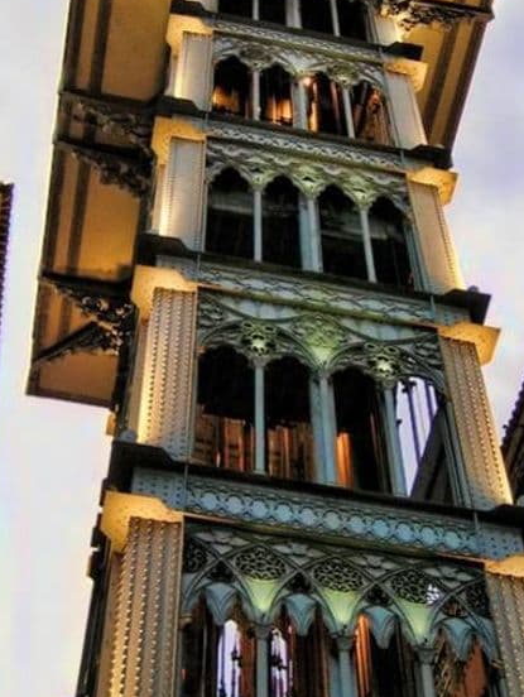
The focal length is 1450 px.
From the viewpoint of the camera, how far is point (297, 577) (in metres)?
15.0

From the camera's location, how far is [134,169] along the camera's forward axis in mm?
29010

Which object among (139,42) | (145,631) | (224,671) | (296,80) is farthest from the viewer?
(139,42)

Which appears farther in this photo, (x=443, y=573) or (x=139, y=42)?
(x=139, y=42)

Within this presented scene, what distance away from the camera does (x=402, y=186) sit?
22.9m

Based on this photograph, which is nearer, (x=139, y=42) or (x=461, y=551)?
(x=461, y=551)

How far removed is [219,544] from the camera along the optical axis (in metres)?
15.2

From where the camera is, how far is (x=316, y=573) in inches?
593

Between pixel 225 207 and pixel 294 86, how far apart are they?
4321 mm

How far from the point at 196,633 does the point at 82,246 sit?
15.2 m

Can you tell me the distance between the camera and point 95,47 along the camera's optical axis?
30358 mm

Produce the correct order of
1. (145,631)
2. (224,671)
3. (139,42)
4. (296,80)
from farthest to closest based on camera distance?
(139,42)
(296,80)
(224,671)
(145,631)

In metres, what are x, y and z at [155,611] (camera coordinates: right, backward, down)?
(-1.04, -14.09, 2.59)

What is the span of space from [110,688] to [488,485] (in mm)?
5749

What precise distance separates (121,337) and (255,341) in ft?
32.6

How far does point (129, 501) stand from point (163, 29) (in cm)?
1748

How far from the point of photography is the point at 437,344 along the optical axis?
19.4 metres

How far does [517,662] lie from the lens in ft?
48.1

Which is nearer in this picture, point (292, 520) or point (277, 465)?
point (292, 520)

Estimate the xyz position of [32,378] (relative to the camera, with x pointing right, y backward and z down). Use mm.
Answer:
(-5061, -31842, 658)

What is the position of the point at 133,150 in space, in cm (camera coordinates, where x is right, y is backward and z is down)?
(-261, -2955, -399)

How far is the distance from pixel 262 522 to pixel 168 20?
1601 cm

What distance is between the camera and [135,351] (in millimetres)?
19631
